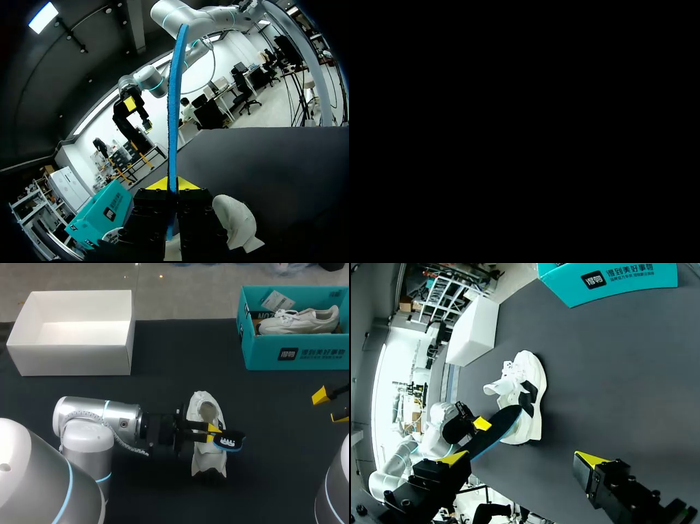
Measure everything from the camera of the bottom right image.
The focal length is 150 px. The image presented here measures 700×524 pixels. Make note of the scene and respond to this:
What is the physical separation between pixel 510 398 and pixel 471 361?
580mm

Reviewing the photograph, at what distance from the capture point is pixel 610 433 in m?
0.280

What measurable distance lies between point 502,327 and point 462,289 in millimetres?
3665

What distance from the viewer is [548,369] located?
1.411ft

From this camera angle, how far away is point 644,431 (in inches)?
8.76

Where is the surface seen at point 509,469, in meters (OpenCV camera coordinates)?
(-0.058, 0.288, 0.491)

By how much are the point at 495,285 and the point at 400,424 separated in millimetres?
3419

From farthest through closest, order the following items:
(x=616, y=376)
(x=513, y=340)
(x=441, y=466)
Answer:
(x=513, y=340) > (x=616, y=376) > (x=441, y=466)

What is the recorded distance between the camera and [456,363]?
0.846 meters

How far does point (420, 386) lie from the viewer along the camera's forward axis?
3.151 meters

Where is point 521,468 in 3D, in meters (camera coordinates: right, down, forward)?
(-0.015, 0.260, 0.455)

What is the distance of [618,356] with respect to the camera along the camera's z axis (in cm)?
28.5

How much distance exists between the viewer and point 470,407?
2.571 feet

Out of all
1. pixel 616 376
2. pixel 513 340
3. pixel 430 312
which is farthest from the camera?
pixel 430 312

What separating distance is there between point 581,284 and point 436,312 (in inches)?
193.43

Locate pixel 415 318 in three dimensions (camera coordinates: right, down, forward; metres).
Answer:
(-3.654, -2.619, 3.289)

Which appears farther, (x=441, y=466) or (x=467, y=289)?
(x=467, y=289)

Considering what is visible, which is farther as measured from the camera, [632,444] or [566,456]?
[566,456]

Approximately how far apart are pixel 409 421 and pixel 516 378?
448.9 cm

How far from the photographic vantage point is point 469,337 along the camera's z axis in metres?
0.572

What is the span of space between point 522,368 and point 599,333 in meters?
0.242

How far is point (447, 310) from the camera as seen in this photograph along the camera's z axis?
128.21 inches

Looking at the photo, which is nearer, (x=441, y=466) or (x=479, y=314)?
(x=441, y=466)
